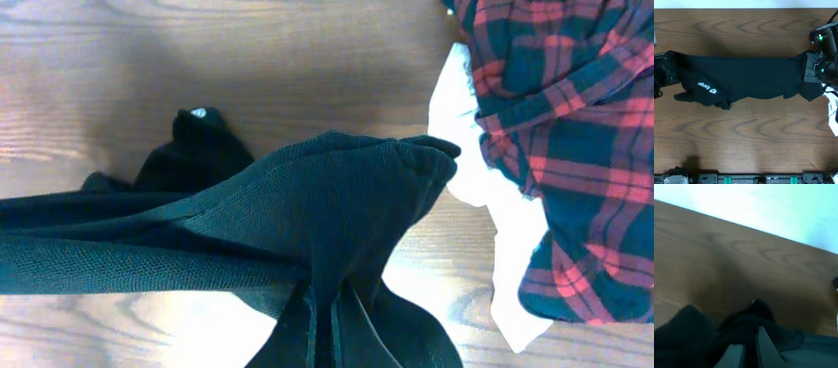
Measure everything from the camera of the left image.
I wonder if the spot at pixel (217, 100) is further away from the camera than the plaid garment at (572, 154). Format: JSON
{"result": true}
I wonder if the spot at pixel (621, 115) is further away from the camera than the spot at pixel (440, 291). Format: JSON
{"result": false}
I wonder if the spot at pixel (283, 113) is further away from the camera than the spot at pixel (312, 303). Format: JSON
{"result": true}
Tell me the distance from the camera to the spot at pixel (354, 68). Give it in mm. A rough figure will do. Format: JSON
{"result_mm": 439}
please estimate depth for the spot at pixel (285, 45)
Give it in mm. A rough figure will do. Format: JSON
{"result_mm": 459}
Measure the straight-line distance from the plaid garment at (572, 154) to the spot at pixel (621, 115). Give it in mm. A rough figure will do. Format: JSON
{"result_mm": 56}
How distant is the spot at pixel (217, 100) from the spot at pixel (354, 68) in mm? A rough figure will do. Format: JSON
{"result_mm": 198}
